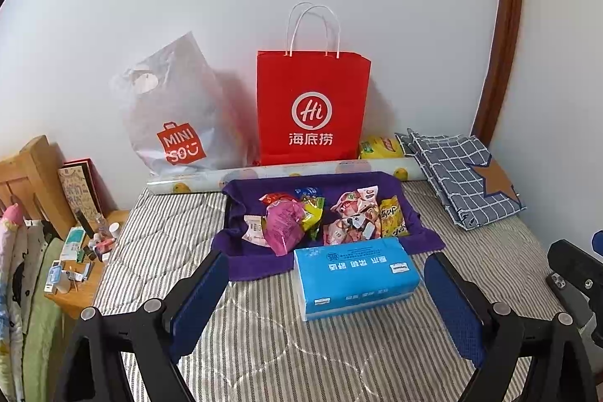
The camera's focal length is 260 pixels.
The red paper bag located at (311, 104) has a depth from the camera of 51 cm.
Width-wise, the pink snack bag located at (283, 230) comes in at 6 cm.
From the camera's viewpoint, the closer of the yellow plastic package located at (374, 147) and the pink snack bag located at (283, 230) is the pink snack bag.
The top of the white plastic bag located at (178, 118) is 30 cm above the bed.
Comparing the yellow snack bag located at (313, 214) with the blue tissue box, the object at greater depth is the yellow snack bag.
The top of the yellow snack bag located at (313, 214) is 6 cm above the bed.
